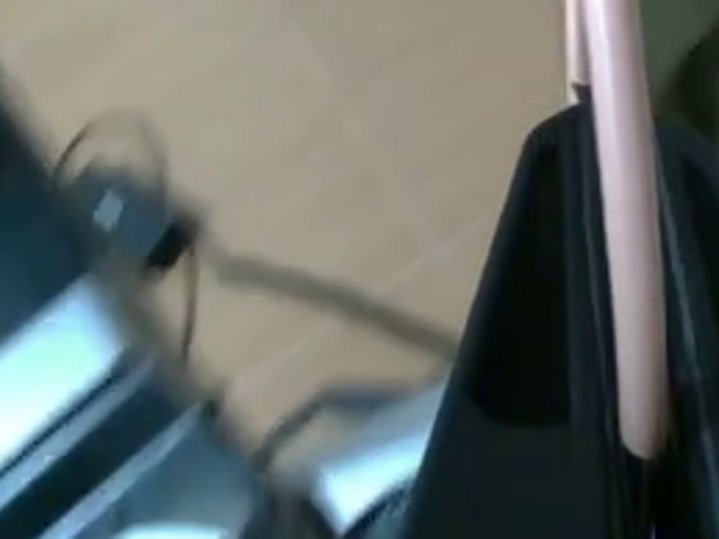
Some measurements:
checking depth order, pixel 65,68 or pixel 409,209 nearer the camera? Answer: pixel 409,209
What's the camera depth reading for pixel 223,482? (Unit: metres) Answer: 0.43 m
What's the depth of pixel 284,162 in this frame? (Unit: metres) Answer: 1.36 m
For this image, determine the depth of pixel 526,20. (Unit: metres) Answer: 1.28 m
